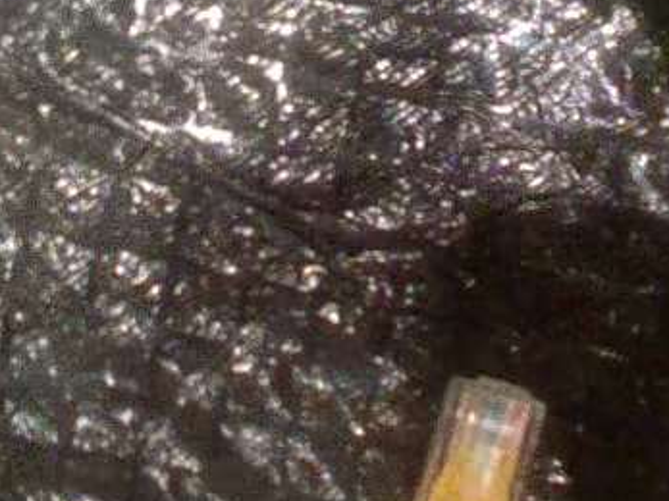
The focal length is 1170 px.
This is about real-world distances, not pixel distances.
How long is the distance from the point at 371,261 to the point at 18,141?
0.045m

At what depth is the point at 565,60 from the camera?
0.143m

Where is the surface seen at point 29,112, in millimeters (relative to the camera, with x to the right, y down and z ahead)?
(-37, -17, 145)

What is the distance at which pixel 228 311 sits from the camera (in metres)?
0.149

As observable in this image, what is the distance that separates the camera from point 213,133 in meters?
0.145

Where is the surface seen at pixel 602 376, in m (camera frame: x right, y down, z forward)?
(0.034, 0.016, 0.149)

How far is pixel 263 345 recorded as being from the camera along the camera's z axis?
14.9 centimetres

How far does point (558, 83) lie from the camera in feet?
0.471

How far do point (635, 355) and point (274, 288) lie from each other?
4.7cm

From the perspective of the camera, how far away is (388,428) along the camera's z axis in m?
0.151

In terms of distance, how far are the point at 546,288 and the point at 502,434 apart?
20mm

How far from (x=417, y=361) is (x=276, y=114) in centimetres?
3.6

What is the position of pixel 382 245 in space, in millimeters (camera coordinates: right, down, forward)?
(6, -1, 147)

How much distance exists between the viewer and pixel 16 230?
0.148 meters

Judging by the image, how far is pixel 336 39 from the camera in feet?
0.470

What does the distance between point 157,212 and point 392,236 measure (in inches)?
1.15

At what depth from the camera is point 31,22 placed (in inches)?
5.67
